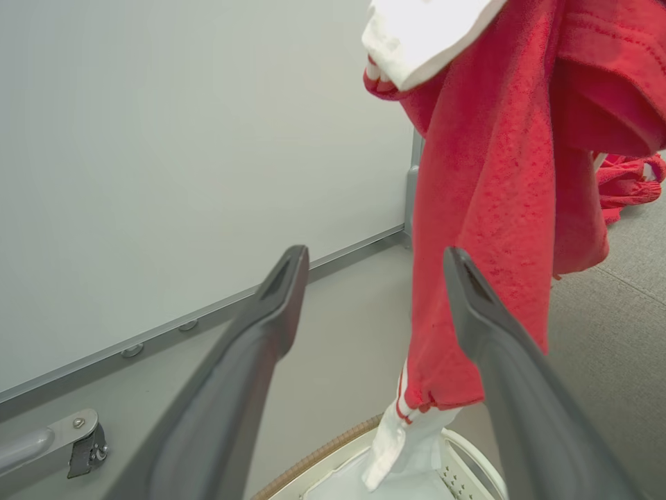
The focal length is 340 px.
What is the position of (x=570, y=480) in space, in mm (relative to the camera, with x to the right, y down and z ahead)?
(35, 34, 46)

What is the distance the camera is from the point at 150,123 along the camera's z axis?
0.475 m

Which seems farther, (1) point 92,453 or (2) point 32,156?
(1) point 92,453

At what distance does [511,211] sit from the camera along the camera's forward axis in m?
0.129

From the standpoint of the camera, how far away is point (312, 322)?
28.72 inches

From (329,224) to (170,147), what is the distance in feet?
1.129

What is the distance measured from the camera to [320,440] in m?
0.536

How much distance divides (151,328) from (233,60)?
48.1 cm

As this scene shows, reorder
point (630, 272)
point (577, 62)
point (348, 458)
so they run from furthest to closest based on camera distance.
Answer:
point (348, 458) > point (630, 272) > point (577, 62)

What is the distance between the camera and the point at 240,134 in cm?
54.8

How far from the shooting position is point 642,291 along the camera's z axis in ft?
1.032

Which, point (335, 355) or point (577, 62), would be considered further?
point (335, 355)

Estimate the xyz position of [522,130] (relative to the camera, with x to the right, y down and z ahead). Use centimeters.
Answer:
(7.1, -4.5, 11.8)

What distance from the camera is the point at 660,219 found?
35.4cm

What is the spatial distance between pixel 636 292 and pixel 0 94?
0.725 meters

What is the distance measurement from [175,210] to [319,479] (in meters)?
0.435

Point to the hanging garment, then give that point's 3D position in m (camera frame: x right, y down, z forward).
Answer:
[504, 174], at (0.068, -0.030, 0.126)

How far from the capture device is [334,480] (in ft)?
1.317
